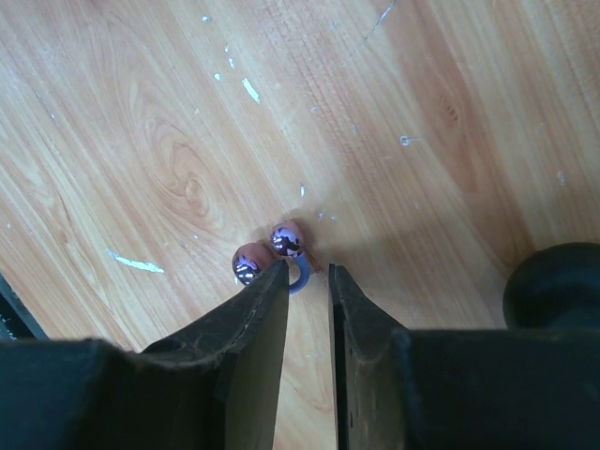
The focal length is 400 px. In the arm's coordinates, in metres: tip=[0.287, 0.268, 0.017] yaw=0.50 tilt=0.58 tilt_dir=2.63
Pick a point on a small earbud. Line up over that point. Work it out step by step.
Small earbud: pixel (253, 258)
Where the gripper would land: (309, 267)
Error right in the image ≈ -0.020 m
Error up in the image ≈ 0.003 m
Image right, in the arm's axes = (cos(yaw), sin(yaw)) = (cos(0.50), sin(0.50)) = (0.878, 0.479)
Image up, in the arm's axes = (-sin(yaw), cos(yaw)) = (-0.479, 0.878)
Move = error right * image right + error up * image up = -0.020 * (0.878, 0.479) + 0.003 * (-0.479, 0.878) = (-0.019, -0.007) m
Goal = tip + move = (0.287, 0.268) + (-0.019, -0.007) = (0.268, 0.261) m
Distance to move = sqrt((-0.019)^2 + (-0.007)^2) = 0.02025 m
Lined up before moving (within 0.02 m)? 0.02025 >= 0.02, so no
